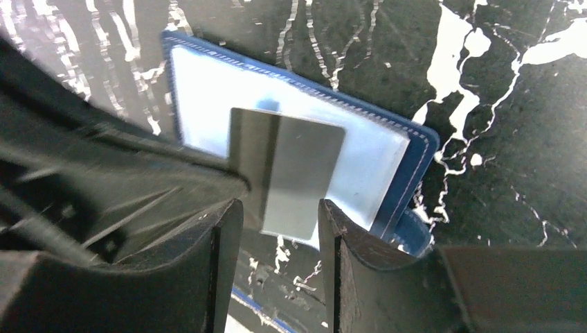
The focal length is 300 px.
Measured in 3D, the distance from the surface at (529,143) to the surface at (13,133) is 0.175 m.
Of the pair the surface at (541,107) and the surface at (248,209), the one farther out is the surface at (248,209).
From the camera's viewpoint, the farther of the surface at (216,112) and the surface at (13,133) is the surface at (216,112).
The surface at (529,143) sits 0.105 m from the camera.
The distance from the camera to the surface at (502,46) comes out to 0.097 m.
As the crow flies, the surface at (248,209) to the surface at (133,190) is 0.063 m.
Judging by eye, the surface at (133,190) is 0.134 m from the camera.
